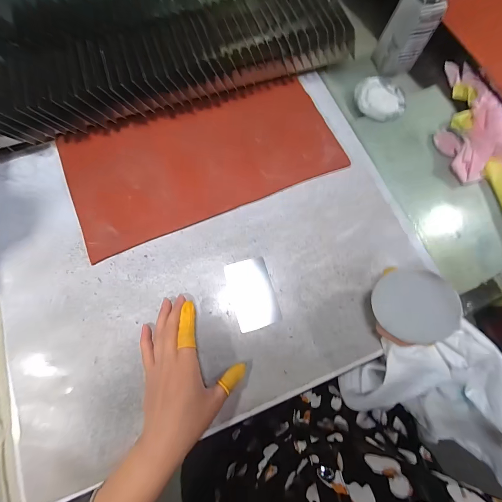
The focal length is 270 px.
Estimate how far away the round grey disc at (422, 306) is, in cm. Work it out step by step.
Edge pixels: (371, 306), (462, 306)
Physical size ≈ 9.4 cm
Size in pixels = 462 - 371 = 91 px
Distance = focal length × physical size / size in pixels = 270 × 9.4 / 91 = 27.9 cm
